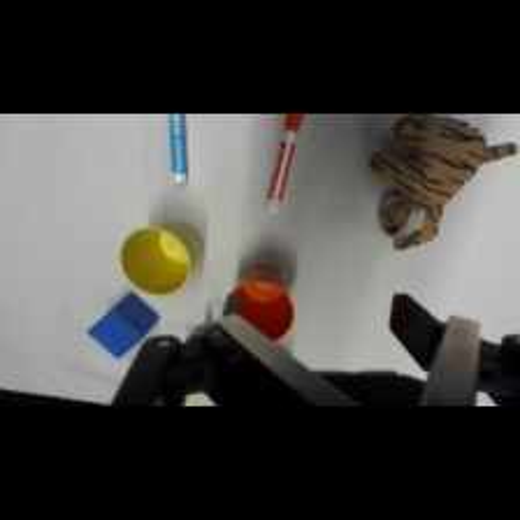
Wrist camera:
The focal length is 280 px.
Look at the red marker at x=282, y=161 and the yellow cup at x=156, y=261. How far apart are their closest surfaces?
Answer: 8.9 centimeters
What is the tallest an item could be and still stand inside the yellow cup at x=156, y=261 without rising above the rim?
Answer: 7.5 centimeters
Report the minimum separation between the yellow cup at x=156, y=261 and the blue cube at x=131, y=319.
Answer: 6.4 centimeters
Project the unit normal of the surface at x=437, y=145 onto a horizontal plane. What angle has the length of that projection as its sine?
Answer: 14°
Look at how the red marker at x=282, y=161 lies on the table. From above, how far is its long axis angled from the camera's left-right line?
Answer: 75°
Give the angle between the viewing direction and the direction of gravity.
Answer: 19°
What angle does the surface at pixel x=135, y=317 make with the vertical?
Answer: 6°
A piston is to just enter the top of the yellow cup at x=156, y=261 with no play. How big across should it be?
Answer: 7.6 centimeters
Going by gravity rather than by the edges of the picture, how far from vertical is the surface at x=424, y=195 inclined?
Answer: 58°
